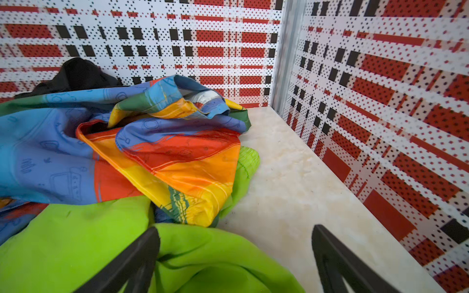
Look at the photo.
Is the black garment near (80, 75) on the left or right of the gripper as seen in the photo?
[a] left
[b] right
[a]
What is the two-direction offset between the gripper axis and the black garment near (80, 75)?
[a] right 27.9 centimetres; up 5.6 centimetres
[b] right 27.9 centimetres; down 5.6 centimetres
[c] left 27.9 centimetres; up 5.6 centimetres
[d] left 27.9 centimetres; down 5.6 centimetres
[c]
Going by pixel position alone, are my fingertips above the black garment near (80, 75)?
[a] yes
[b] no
[b]
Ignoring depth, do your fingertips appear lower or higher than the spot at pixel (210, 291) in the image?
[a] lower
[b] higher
[b]
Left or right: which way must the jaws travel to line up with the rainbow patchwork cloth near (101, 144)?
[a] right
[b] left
[b]
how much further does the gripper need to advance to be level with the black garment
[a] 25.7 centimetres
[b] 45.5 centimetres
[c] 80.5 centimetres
[a]
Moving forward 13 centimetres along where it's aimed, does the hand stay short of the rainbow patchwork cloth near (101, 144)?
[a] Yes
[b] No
[b]
